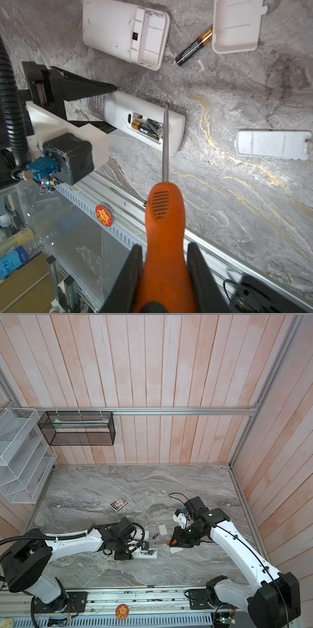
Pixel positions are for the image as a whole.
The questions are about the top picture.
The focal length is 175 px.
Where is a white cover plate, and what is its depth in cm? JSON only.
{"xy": [236, 26], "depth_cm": 15.4}
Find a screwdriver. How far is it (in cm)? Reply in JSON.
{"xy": [164, 217], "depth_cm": 8.6}
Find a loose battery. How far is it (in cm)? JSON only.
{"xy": [193, 46], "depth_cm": 17.2}
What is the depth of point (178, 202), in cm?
9.3
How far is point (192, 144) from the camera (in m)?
0.216
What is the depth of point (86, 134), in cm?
15.7
